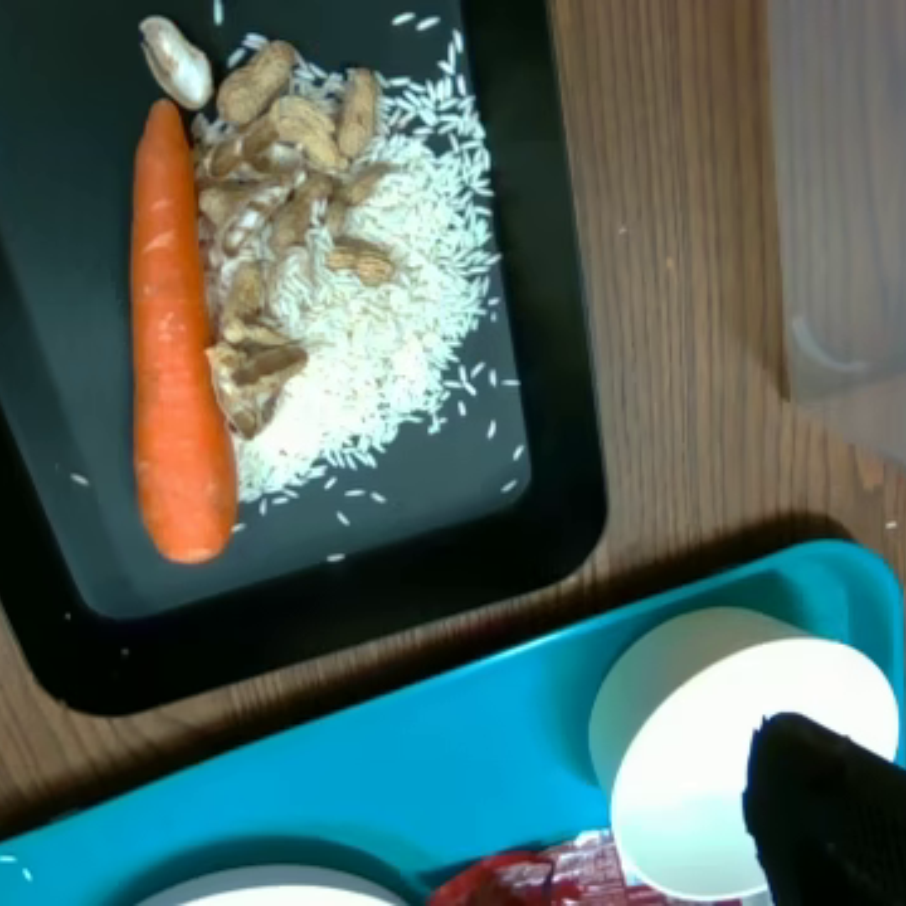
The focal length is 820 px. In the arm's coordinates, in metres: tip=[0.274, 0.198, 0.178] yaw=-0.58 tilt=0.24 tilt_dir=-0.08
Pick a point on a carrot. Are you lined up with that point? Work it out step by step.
Carrot: pixel (184, 444)
Where the gripper would land: (244, 392)
Error right in the image: about -0.018 m
Error up in the image: about -0.014 m
Image right, in the arm's axes = (cos(yaw), sin(yaw)) = (cos(-0.58), sin(-0.58)) = (0.836, -0.548)
Image up, in the arm's axes = (-sin(yaw), cos(yaw)) = (0.548, 0.836)
Move = error right * image right + error up * image up = -0.018 * (0.836, -0.548) + (-0.014) * (0.548, 0.836) = (-0.023, -0.002) m
Goal = tip + move = (0.274, 0.198) + (-0.023, -0.002) = (0.251, 0.196) m
Distance to move = sqrt((-0.023)^2 + (-0.002)^2) = 0.023 m
Lined up (within 0.02 m)? 0.023 >= 0.02, so no
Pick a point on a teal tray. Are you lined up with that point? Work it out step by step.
Teal tray: pixel (436, 778)
Where the gripper would land: (244, 392)
Error right in the image: about 0.074 m
Error up in the image: about -0.177 m
Image right, in the arm's axes = (cos(yaw), sin(yaw)) = (cos(-0.58), sin(-0.58)) = (0.836, -0.548)
Image up, in the arm's axes = (-sin(yaw), cos(yaw)) = (0.548, 0.836)
Move = error right * image right + error up * image up = 0.074 * (0.836, -0.548) + (-0.177) * (0.548, 0.836) = (-0.035, -0.189) m
Goal = tip + move = (0.274, 0.198) + (-0.035, -0.189) = (0.239, 0.009) m
Distance to move = sqrt((-0.035)^2 + (-0.189)^2) = 0.192 m
Lined up (within 0.02 m)? 0.192 >= 0.02, so no
